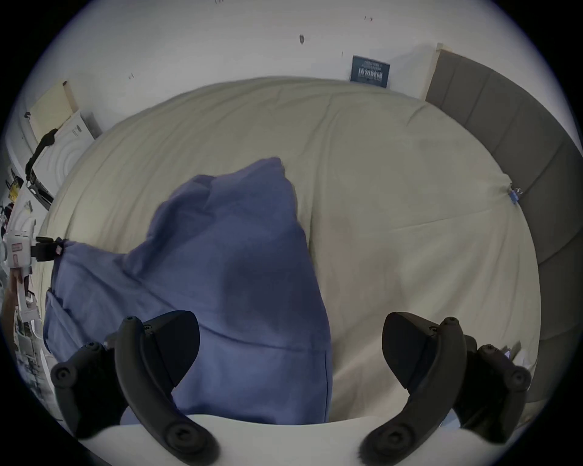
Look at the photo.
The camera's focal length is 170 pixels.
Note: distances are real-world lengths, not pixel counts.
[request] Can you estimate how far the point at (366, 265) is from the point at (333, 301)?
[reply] About 1.7 inches.
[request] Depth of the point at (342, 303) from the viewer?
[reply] 5.1 inches or so.
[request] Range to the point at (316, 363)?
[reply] Roughly 4.3 inches.
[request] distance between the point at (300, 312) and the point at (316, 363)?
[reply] Around 1.8 inches, point to point.
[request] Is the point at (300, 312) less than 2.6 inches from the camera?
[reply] no
